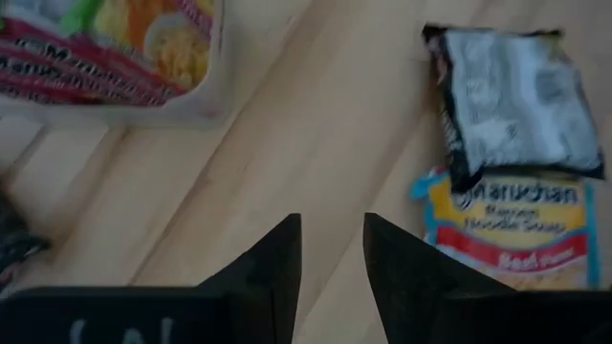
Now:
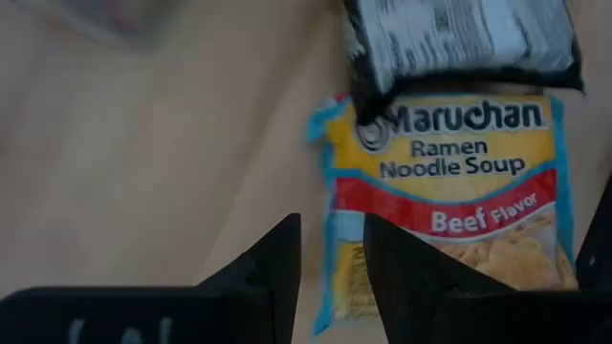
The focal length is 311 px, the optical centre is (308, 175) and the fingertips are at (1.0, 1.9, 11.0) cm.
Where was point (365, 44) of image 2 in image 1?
[463, 144]
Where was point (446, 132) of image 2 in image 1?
[510, 201]
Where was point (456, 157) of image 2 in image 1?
[517, 218]
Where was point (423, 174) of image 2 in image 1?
[494, 228]
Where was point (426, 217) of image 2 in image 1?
[496, 256]
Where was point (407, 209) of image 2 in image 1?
[483, 250]
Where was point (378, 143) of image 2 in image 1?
[464, 205]
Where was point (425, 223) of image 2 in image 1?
[495, 260]
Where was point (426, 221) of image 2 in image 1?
[496, 259]
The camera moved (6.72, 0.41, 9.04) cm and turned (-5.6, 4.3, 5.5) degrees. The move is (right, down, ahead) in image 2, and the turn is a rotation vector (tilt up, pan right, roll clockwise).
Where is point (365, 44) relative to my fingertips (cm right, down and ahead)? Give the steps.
Match in image 1: (463, 144)
Lens distortion: small
Corrected for the turn = (463, 144) rotated by (5.6, -4.3, -5.5) degrees = (432, 101)
Shift in x = 432 − 365 = 67 px
Pixels from centre = 432 − 308 = 124 px
Depth = (focal length × move right − pixels from centre × move ahead) / shift = (311 × 6.72 − 124 × 9.04) / 67 = (2089.92 − 1120.96) / 67 = 968.96 / 67 = 14.5 cm
Right of the camera = (x − centre x) × depth / focal length = (365 − 308) × 14.5 / 311 = 2.7 cm
Down from the camera = (y − centre y) × depth / focal length = (44 − 175) × 14.5 / 311 = -6.1 cm
From the fingertips = (right, down, depth) − fingertips = (2.7, -6.1, 14.5) − (1.0, 1.9, 11.0) = (1.7, -8.0, 3.5) cm
Between the fingers? no
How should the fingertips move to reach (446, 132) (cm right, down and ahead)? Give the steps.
Match in image 1: (510, 201)
Lens distortion: small, but the shift is too small to rely on once the turn is undone
Estimated depth ≈ 15.6 cm
Right of the camera = (x − centre x) × depth / focal length = (446 − 308) × 15.6 / 311 = 6.9 cm
Down from the camera = (y − centre y) × depth / focal length = (132 − 175) × 15.6 / 311 = -2.2 cm
From the fingertips = (right, down, depth) − fingertips = (6.9, -2.2, 15.6) − (1.0, 1.9, 11.0) = (5.9, -4.1, 4.6) cm
Between the fingers? no
